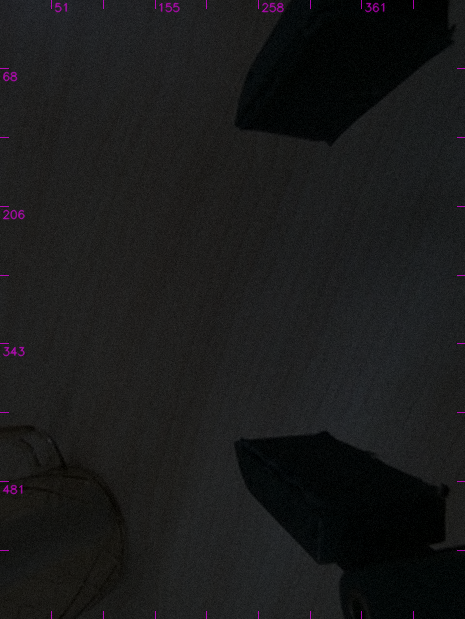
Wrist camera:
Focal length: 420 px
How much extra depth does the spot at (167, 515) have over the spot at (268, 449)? 10.5 centimeters
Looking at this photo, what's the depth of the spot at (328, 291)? 15.2 centimeters
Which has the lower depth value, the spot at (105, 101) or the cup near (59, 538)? The cup near (59, 538)
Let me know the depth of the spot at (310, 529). 6.5 centimeters
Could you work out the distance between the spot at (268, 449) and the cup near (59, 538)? 14.8 centimeters
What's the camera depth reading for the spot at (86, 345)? 22.5 centimeters
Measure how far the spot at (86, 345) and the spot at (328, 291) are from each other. 13.7 centimeters
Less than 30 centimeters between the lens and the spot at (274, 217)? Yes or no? Yes
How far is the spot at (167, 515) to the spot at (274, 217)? 14.2 centimeters
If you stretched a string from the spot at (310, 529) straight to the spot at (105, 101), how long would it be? 22.5 centimeters
